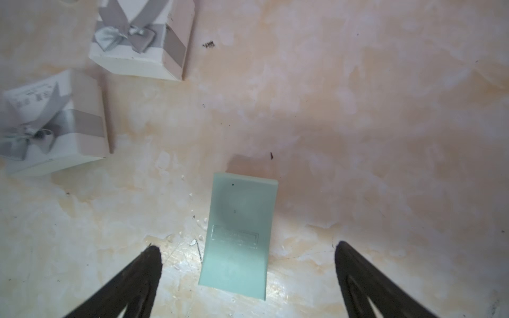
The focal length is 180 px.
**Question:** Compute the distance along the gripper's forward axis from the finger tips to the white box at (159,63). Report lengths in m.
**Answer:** around 0.097m

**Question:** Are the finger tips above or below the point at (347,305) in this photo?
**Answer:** above

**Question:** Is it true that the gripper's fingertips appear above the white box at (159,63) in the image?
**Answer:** no

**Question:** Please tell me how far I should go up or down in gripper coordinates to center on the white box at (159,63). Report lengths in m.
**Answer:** up 0.084m

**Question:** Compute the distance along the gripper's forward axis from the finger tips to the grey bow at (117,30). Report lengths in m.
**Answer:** around 0.115m

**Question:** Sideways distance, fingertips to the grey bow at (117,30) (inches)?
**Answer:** left 4.4in

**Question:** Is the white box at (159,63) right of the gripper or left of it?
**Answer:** left

